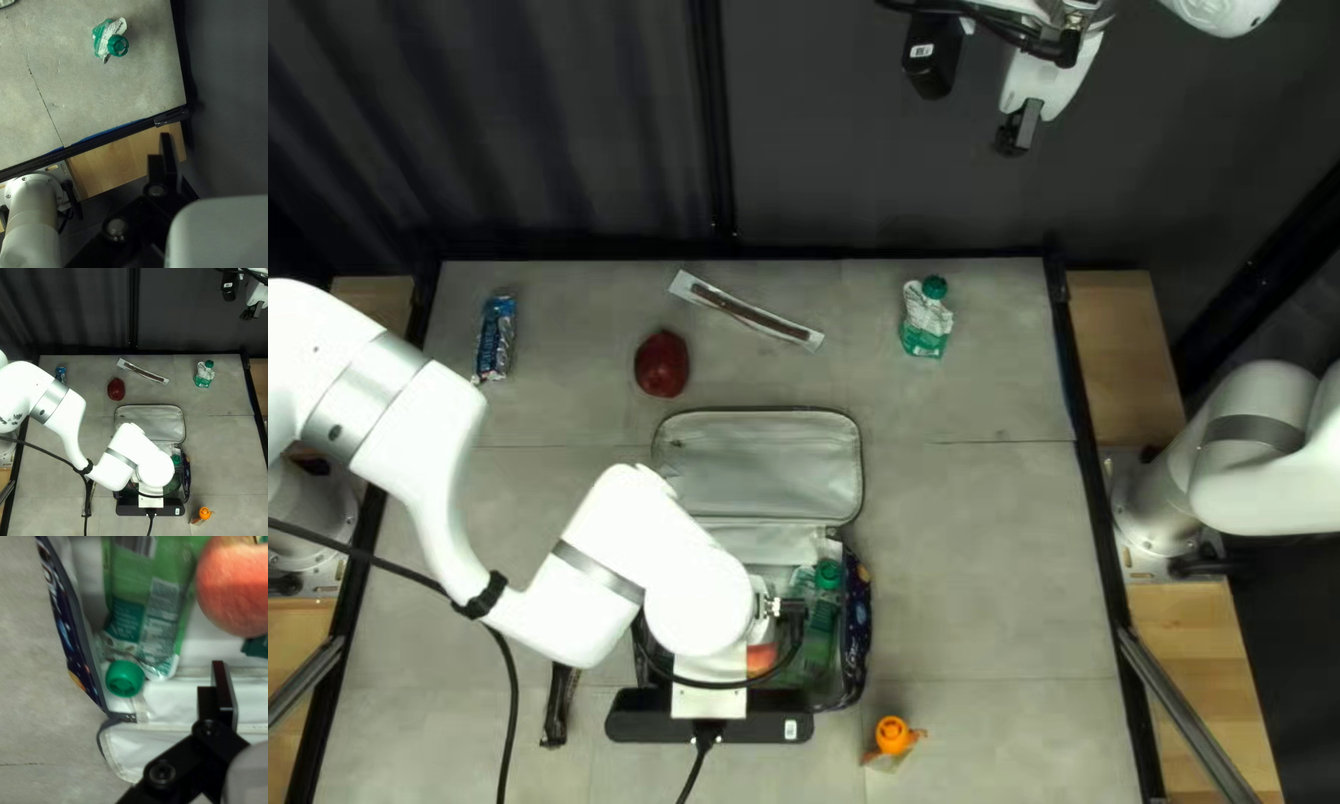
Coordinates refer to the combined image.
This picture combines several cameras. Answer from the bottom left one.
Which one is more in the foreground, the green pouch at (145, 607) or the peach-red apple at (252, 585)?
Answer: the peach-red apple
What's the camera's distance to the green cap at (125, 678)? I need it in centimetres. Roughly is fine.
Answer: 25 centimetres
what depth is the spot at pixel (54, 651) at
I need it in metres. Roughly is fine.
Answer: 0.32 metres
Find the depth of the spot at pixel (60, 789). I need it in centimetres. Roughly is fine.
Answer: 51 centimetres
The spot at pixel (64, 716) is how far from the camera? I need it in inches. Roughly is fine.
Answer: 15 inches
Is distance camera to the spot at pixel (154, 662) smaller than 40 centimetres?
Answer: yep
